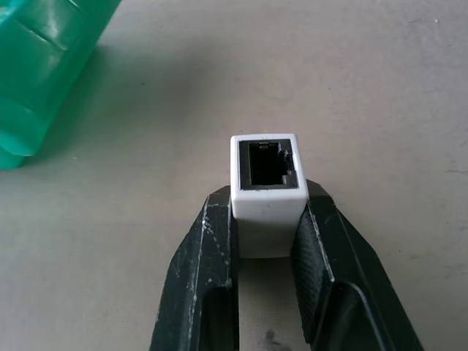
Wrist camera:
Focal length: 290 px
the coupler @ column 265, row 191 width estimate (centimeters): 1.9
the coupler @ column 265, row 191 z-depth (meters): 0.070
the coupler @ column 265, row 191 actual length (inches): 1.4
